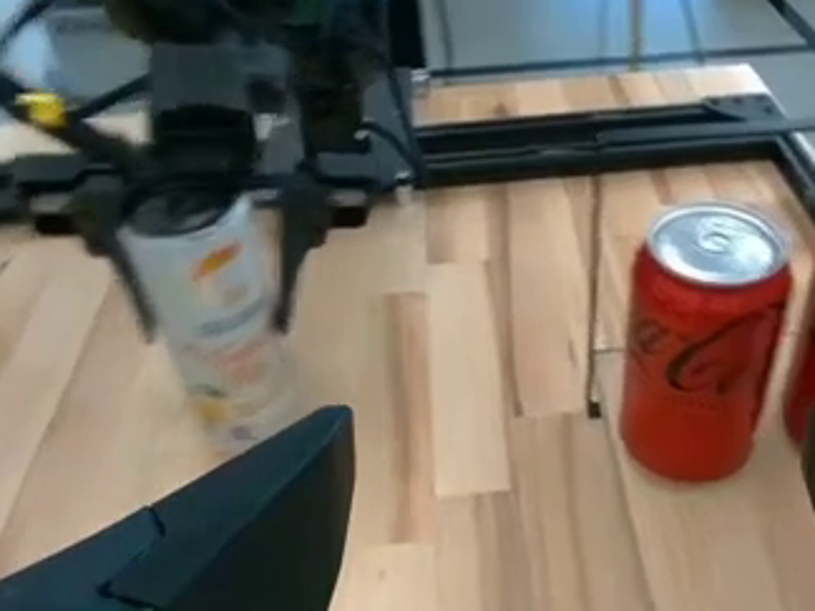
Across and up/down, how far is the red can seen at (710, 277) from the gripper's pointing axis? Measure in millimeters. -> 64 millimetres right and 47 millimetres down.
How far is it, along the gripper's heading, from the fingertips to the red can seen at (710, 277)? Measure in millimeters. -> 196 millimetres.
